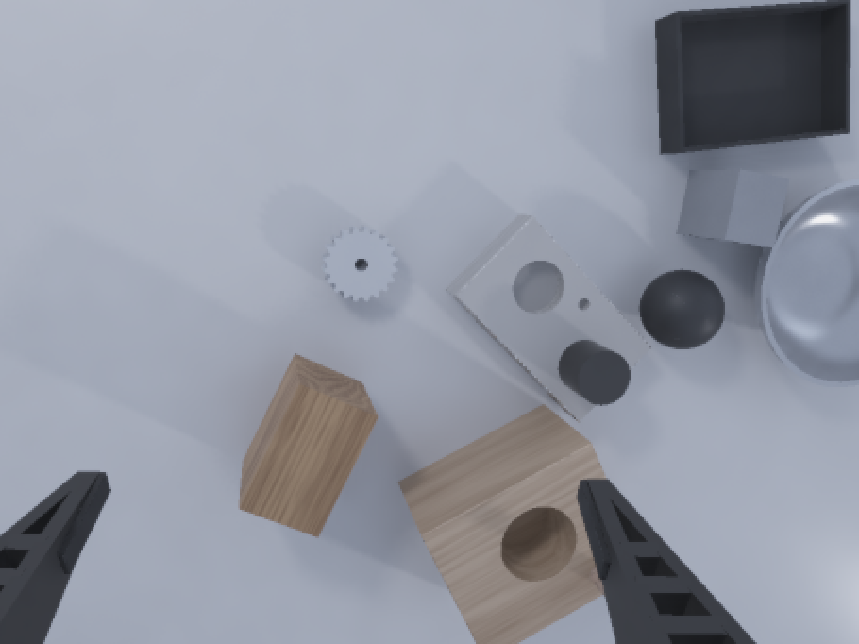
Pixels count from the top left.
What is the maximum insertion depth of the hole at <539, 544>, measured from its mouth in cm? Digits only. 3.3
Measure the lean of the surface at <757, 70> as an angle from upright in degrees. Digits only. 90
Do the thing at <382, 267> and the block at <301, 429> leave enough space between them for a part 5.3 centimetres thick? no
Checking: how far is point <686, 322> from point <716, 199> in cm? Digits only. 6.1
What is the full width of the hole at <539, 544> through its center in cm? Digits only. 3.6
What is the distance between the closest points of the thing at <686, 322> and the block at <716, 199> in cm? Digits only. 1.7
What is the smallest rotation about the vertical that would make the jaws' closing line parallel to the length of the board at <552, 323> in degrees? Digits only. 44
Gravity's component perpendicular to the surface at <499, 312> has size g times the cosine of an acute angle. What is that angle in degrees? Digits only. 0
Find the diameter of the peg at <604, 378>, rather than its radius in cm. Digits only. 2.6
